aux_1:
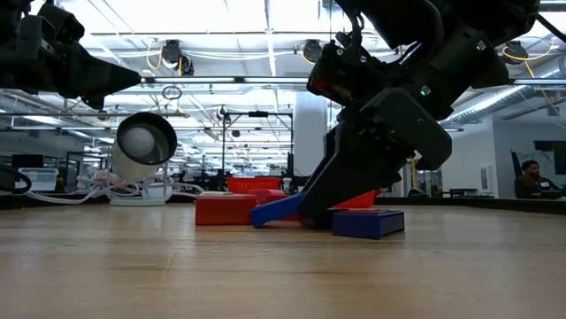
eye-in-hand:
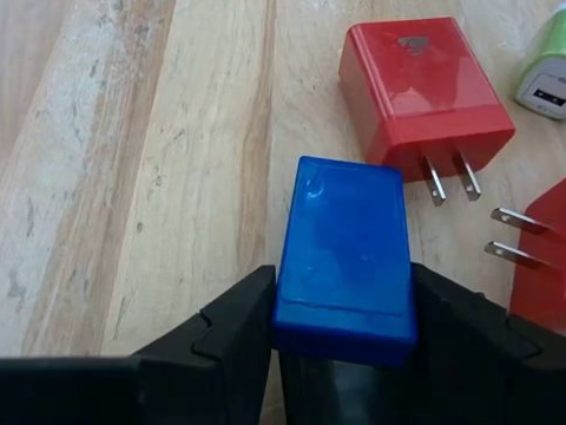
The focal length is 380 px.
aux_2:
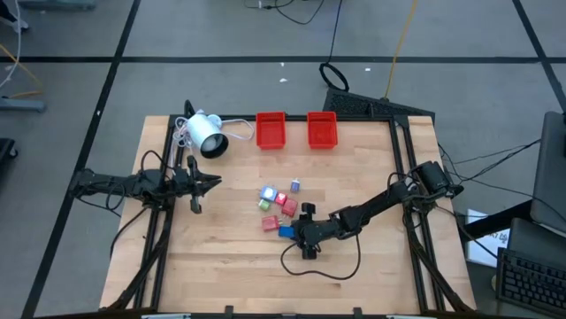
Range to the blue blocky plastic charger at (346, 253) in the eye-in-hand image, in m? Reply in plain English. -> Estimated at 0.096 m.
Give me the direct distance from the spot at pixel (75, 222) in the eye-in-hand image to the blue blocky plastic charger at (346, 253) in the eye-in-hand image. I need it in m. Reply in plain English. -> I'd say 0.092 m.
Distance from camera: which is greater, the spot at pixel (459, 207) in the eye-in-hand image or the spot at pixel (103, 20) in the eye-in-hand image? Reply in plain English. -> The spot at pixel (103, 20) in the eye-in-hand image.
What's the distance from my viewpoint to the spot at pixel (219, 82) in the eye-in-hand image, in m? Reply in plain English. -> The camera is 0.157 m from the spot at pixel (219, 82) in the eye-in-hand image.
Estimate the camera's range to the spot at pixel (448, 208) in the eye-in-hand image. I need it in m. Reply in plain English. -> Around 0.135 m.
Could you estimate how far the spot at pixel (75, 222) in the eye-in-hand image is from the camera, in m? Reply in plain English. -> Looks like 0.130 m.
